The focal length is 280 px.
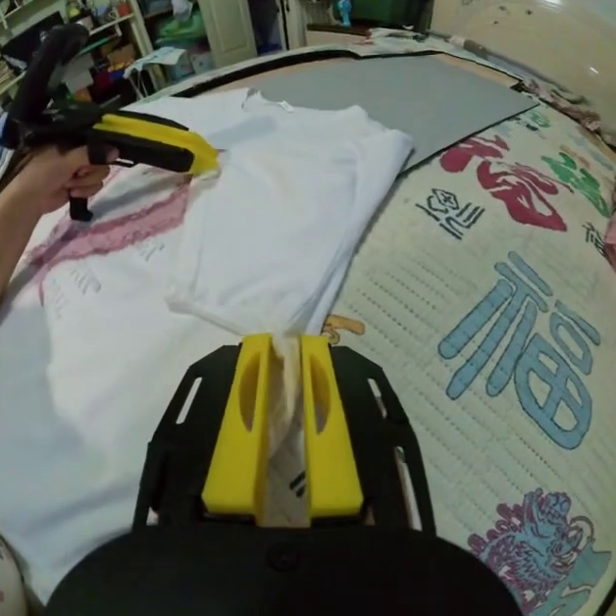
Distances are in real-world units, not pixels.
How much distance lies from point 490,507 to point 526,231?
0.41 meters

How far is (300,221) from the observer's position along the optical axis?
368 millimetres

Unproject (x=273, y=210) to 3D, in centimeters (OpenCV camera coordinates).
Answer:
(-4.8, -14.0, 38.2)

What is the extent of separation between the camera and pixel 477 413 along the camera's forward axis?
24.4cm

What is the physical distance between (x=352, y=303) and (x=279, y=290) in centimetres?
8.4

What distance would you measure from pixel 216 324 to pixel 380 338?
179mm

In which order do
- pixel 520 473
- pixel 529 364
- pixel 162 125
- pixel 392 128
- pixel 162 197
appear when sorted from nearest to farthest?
pixel 520 473 → pixel 529 364 → pixel 162 125 → pixel 162 197 → pixel 392 128

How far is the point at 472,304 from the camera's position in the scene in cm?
30.5

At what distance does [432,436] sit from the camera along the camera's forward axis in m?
0.24

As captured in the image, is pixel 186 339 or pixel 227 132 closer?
pixel 186 339

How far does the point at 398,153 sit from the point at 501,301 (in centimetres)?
31.4

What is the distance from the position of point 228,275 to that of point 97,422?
0.23 m

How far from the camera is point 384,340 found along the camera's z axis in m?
0.29

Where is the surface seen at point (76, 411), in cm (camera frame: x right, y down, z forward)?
(-27.9, 11.5, 24.2)

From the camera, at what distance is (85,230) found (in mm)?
404

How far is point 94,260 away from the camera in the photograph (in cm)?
35.9

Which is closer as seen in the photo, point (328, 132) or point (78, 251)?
point (78, 251)

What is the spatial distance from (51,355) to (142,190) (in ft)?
1.09

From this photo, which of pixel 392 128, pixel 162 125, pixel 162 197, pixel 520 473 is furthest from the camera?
pixel 392 128

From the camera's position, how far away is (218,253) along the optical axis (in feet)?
1.14

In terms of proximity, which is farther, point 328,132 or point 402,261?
point 328,132

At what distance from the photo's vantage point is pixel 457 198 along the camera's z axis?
411mm

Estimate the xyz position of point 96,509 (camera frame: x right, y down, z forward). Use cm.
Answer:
(-23.0, 21.2, 19.0)
